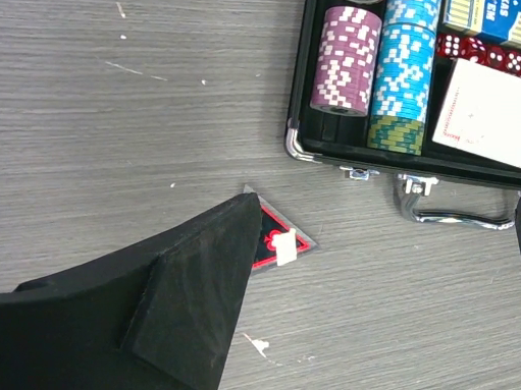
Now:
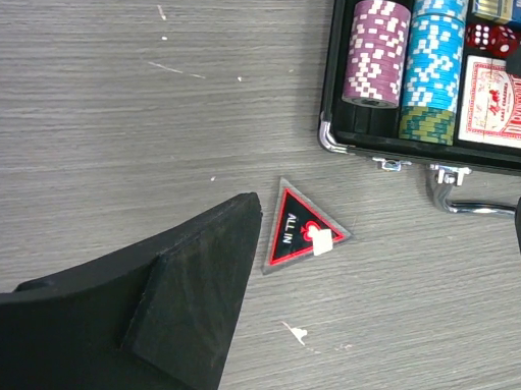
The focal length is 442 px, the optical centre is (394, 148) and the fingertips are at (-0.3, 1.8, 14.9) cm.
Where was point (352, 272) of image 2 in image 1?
[316, 282]
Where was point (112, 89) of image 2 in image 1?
[64, 89]
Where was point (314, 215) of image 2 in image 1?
[279, 224]
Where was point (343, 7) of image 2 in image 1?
[313, 12]
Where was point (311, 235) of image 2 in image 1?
[275, 244]
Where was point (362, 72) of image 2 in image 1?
[331, 80]
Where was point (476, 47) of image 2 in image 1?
[446, 57]
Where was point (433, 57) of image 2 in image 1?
[404, 66]
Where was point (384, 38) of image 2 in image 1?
[355, 46]
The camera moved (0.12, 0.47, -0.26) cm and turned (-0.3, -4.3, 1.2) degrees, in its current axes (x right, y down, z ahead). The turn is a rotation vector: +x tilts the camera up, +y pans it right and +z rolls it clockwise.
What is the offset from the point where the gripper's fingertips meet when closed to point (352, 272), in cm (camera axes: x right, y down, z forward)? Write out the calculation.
In image 1: (316, 282)
Lens distortion: small
Without the rotation = (316, 282) rotated by (0.3, 4.3, -1.2) degrees = (353, 279)
Disparity in y = 279 - 272 = 7 px, too small to triangulate
Depth ≈ 33.1 cm
Right of the camera = (x - centre x) · depth / focal length = (352 - 394) · 33.1 / 442 = -3.1 cm
Down from the camera = (y - centre y) · depth / focal length = (272 - 148) · 33.1 / 442 = 9.3 cm
From the fingertips = (right, down, depth) - fingertips = (-3.1, 9.3, 33.1) - (-0.3, 1.8, 14.9) = (-2.8, 7.5, 18.2) cm
Between the fingers? no
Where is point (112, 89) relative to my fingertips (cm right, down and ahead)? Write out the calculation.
In image 1: (64, 89)
Lens distortion: small
Without the rotation = (64, 89) rotated by (0.3, 4.3, -1.2) degrees = (112, 96)
Disparity in y = 96 - 89 = 7 px, too small to triangulate
Depth ≈ 29.1 cm
Right of the camera ≈ -18.8 cm
Down from the camera ≈ -4.0 cm
From the fingertips = (right, down, depth) - fingertips = (-18.8, -4.0, 29.1) - (-0.3, 1.8, 14.9) = (-18.5, -5.8, 14.2) cm
Between the fingers? no
